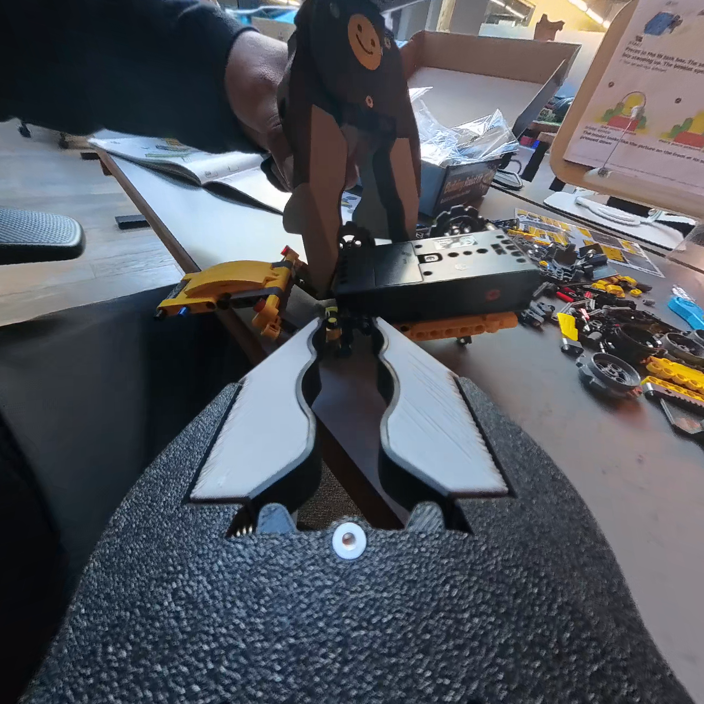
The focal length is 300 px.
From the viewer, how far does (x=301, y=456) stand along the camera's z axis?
2.78 inches

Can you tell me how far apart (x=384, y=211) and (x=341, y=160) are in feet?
0.183

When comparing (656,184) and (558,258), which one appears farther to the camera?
(656,184)

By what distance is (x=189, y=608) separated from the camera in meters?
0.044

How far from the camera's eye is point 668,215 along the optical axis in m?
0.508

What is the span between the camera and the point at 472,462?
7.0 centimetres

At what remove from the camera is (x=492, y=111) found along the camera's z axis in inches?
21.23

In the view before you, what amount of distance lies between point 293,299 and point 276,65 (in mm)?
150

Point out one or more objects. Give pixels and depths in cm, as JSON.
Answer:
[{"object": "open booklet", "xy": [183, 164], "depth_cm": 34.1}, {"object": "box", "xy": [438, 274], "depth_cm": 15.7}, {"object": "yellow bucket", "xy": [228, 285], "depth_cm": 17.8}, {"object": "grey wheel hub", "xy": [609, 373], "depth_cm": 20.0}, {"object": "chair armrest", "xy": [38, 236], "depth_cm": 26.6}]

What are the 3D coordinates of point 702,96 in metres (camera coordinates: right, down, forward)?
(0.465, -0.339, 0.392)

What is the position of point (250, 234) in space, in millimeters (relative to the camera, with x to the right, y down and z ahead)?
(-97, -112, 283)

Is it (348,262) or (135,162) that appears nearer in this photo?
(348,262)

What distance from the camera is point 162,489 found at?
63mm

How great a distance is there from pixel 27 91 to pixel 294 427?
0.310 meters

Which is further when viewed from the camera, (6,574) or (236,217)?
(236,217)

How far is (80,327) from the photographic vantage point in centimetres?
26.2

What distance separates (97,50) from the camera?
7.58 inches
